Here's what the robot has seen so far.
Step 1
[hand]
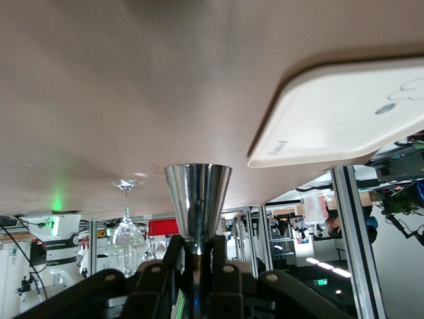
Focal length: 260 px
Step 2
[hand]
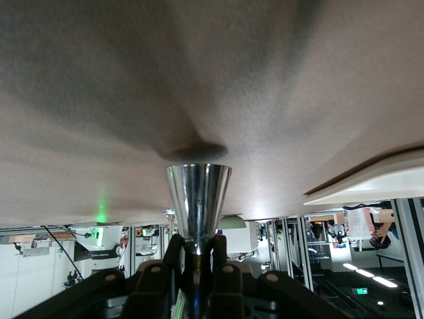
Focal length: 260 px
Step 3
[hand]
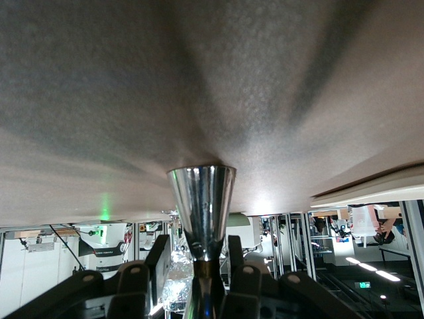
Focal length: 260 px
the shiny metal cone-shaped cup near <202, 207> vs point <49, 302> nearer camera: point <49, 302>
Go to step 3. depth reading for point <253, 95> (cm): 6.1
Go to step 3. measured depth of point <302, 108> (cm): 6.9
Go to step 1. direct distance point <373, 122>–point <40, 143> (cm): 42.1
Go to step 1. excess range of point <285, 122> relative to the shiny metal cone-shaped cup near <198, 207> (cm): 16.8
